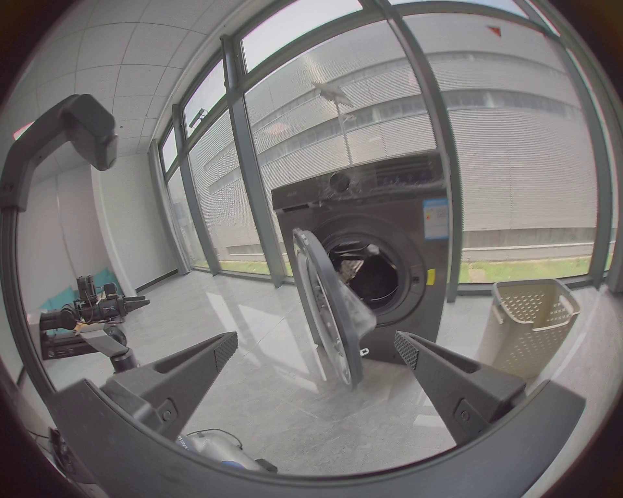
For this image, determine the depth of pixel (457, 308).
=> 0.791 meters.
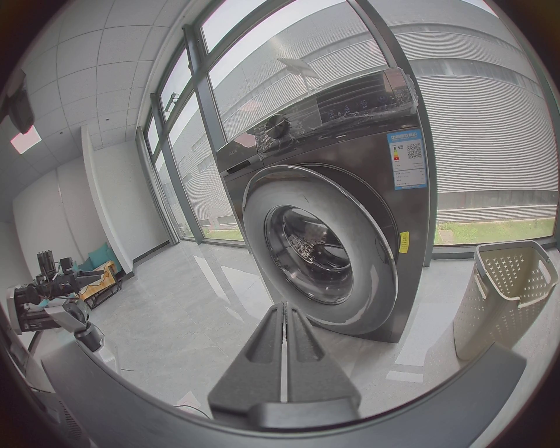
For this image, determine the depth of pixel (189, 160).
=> 1.832 meters.
